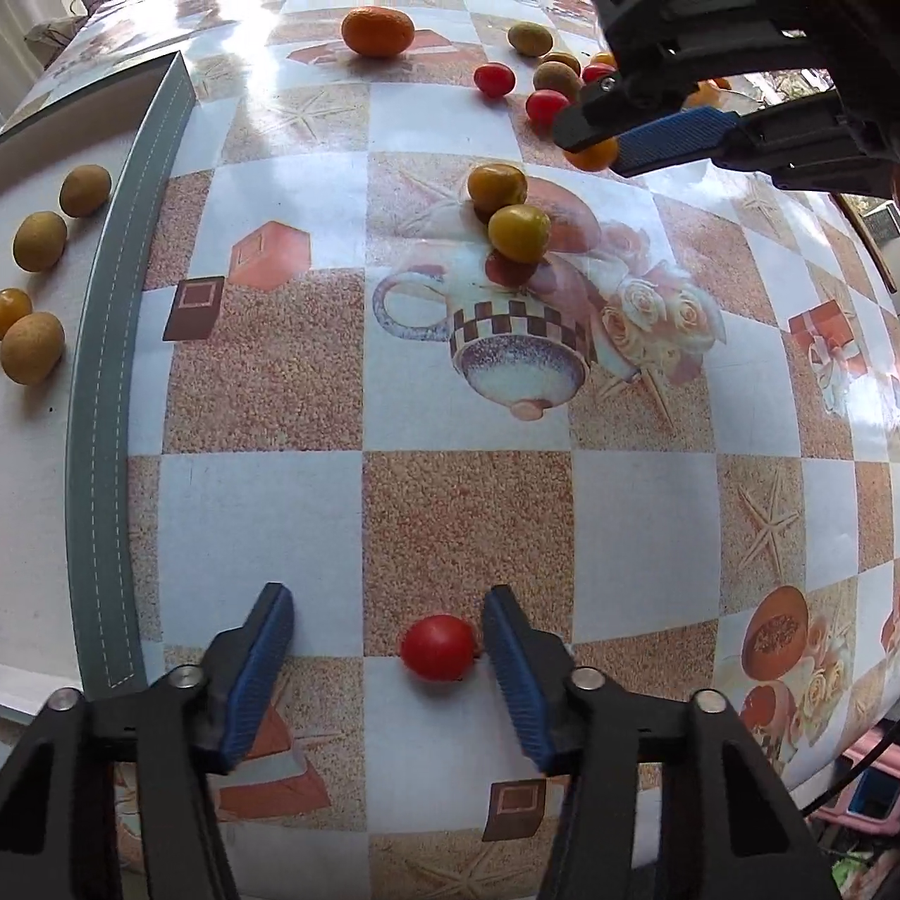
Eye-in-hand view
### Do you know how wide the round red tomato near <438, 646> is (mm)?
22 millimetres.

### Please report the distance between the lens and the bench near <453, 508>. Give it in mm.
128 millimetres.

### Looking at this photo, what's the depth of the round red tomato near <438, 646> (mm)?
110 millimetres.

